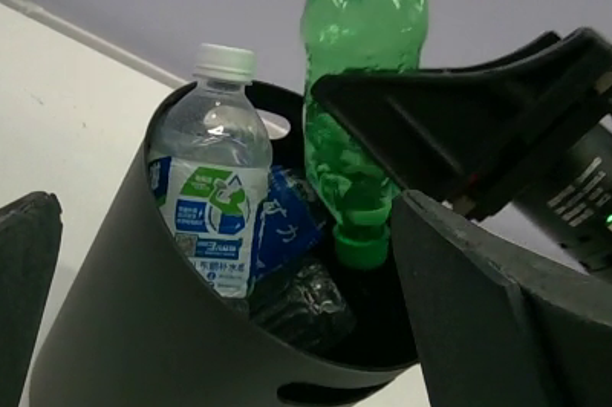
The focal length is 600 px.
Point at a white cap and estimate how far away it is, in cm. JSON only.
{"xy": [222, 63], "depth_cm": 30.2}
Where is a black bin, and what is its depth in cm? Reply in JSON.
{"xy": [164, 395], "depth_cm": 29.4}
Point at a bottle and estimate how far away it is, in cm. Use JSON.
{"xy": [364, 22], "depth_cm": 27.5}
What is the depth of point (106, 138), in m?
0.643
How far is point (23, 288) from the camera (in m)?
0.127
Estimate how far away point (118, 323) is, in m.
0.298
